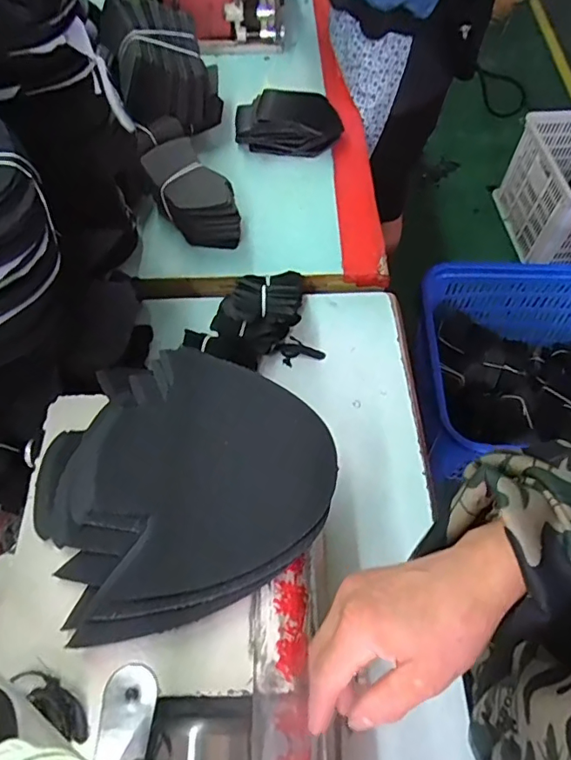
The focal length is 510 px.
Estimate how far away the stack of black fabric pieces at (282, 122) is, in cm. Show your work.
Edges: (234, 119), (343, 130)
Real span ~ 17.2 cm
Span in pixels = sqrt((343 - 234)**2 + (130 - 119)**2) = 110 px
Depth = focal length * real span / span in pixels = 510 * 17.2 / 110 = 79.7 cm
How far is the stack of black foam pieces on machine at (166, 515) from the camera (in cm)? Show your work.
Edges: (34, 489), (335, 489)
Real span ~ 23.4 cm
Span in pixels = 335 - 34 = 301 px
Depth = focal length * real span / span in pixels = 510 * 23.4 / 301 = 39.6 cm
